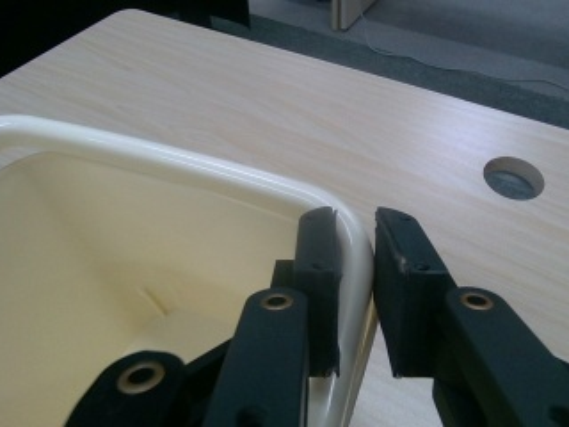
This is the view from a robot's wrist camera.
How far would I have to move to get from the spot at pixel x=208, y=221 to the spot at pixel x=568, y=312 in a straight line in millimetres? Reply in plain English.
Roughly 243 millimeters in a straight line.

Find the distance between the spot at pixel x=568, y=312 and the camera. I need it in millimetres. Reply in plain English.
The spot at pixel x=568, y=312 sits about 240 millimeters away.

For this image, determine the depth of the spot at pixel x=82, y=77. I need it in millimetres. Reply in plain English.
Roughly 455 millimeters.

I need the actual distance from the spot at pixel x=452, y=25 to the spot at pixel x=128, y=404, not the on-screen one. I need it in millimetres. Reply in plain English.
Looks like 1901 millimeters.

in the picture how much farther away the spot at pixel x=511, y=180 is than the spot at pixel x=208, y=221
I need it in millimetres. Reply in plain English.
Estimated 166 millimeters.

How far do you reckon the spot at pixel x=15, y=312 is from the spot at pixel x=82, y=77 in millimetres? Reply in plain English.
Somewhere around 361 millimeters.

